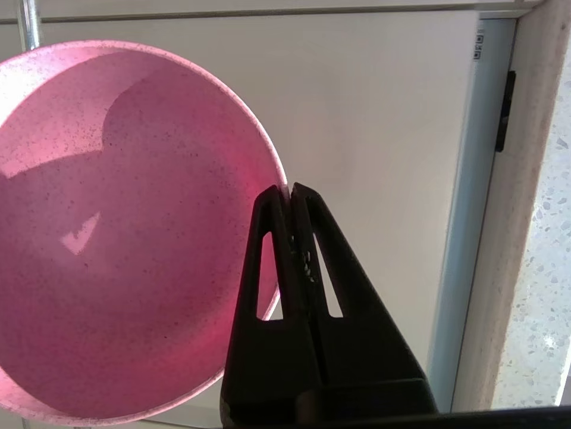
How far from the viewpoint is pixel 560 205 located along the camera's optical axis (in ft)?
0.70

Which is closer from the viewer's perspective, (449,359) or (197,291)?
(197,291)

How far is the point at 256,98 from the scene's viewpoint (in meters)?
0.23

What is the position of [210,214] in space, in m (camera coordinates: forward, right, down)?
(0.182, -0.036, 0.000)

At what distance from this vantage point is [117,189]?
182 mm

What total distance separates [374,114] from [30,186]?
182mm

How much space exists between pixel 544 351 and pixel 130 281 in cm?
24.6

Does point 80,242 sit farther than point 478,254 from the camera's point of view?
No

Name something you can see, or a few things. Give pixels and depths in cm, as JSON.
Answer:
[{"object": "small pink bowl", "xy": [80, 238], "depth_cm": 18.1}]

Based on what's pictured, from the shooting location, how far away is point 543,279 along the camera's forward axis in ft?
0.74

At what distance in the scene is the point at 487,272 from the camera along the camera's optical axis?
0.809ft

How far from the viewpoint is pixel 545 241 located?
22.0 centimetres

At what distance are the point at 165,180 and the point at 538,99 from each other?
0.19 metres

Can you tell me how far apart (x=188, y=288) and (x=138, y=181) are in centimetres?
5.7

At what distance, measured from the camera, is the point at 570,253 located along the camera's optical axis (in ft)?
0.72

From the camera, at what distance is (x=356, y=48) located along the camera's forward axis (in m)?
0.22

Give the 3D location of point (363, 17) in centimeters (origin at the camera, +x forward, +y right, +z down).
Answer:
(21.3, 4.2, -10.7)
